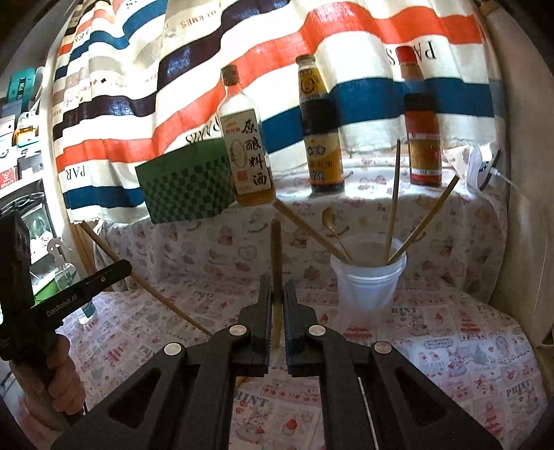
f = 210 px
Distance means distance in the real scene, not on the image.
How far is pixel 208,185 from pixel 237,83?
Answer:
Approximately 18.5 cm
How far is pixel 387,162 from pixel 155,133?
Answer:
Approximately 51.4 cm
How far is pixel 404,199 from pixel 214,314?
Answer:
Approximately 35.7 cm
